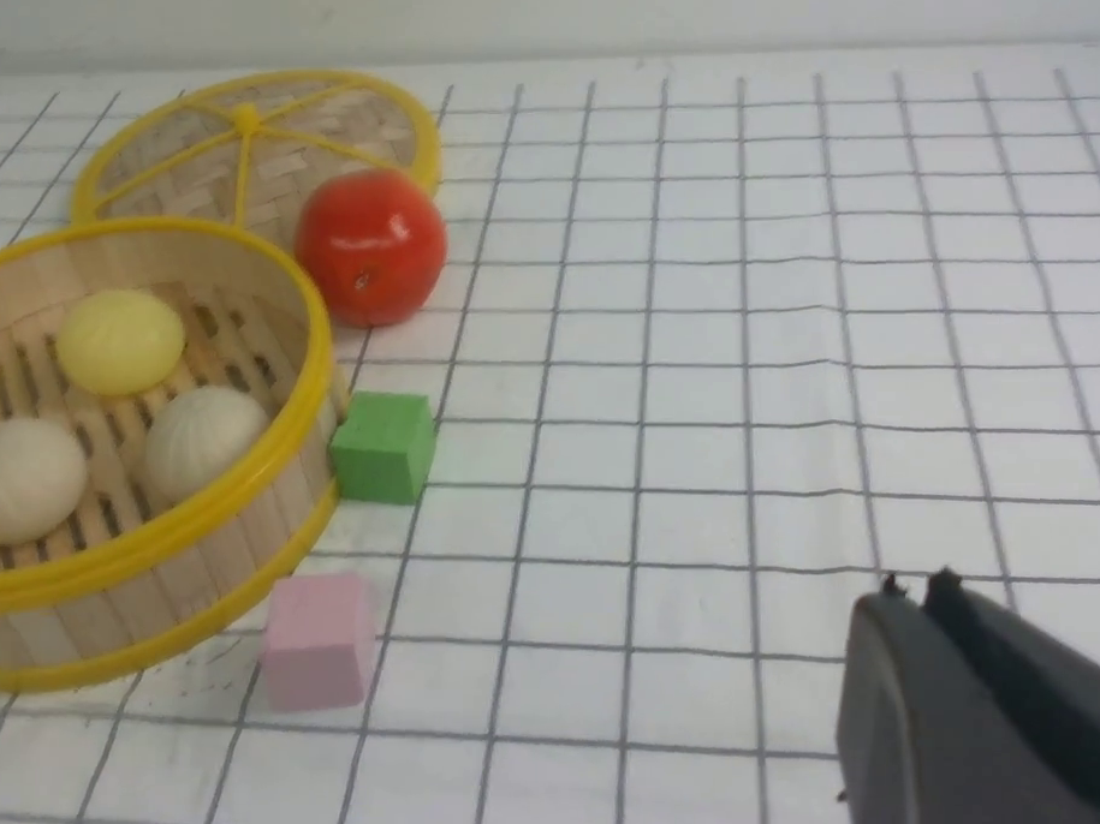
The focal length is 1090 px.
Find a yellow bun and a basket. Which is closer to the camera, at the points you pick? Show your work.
Yellow bun: at (123, 329), depth ≈ 49.7 cm
Basket: at (59, 611), depth ≈ 40.4 cm
Depths: 40.4 < 49.7
Answer: basket
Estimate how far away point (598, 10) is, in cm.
74.0
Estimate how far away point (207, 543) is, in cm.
41.9
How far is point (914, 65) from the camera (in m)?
0.700
